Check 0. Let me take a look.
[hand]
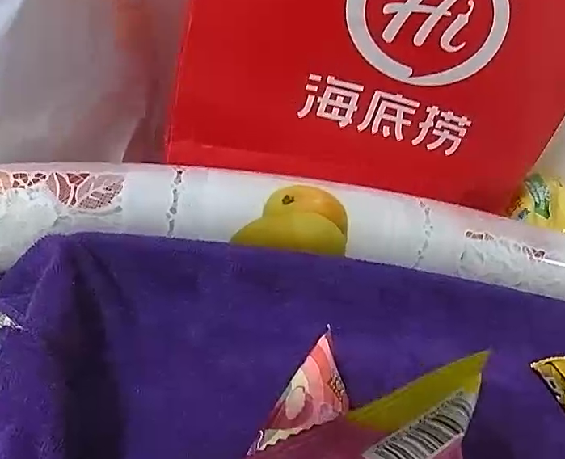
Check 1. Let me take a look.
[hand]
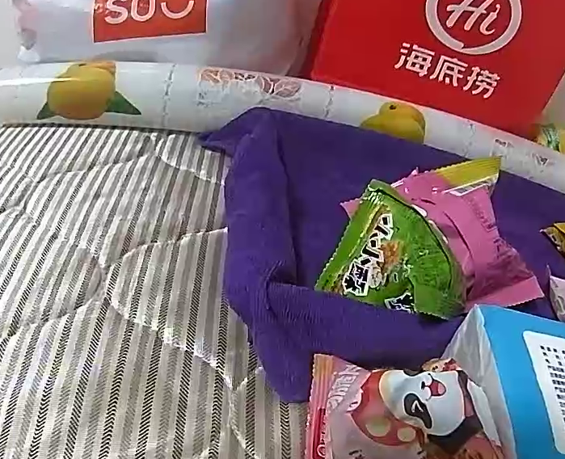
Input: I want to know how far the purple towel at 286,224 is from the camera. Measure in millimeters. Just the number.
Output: 283
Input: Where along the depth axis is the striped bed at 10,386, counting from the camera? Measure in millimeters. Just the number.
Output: 198
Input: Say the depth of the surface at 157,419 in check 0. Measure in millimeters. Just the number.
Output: 177
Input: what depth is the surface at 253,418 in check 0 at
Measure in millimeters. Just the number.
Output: 188
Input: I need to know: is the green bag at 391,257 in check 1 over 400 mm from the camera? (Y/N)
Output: N
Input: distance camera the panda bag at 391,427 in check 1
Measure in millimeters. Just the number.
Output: 172
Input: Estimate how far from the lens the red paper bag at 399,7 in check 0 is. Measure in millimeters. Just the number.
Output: 229
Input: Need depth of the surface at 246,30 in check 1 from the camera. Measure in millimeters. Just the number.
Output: 386
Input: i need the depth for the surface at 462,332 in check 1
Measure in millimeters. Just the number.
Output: 222
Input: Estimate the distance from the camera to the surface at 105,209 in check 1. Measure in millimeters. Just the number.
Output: 310
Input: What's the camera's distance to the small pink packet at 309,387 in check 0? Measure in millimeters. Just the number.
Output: 176
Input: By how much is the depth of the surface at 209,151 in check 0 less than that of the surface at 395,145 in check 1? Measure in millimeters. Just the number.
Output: 121
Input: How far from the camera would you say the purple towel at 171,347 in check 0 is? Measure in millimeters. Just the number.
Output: 206
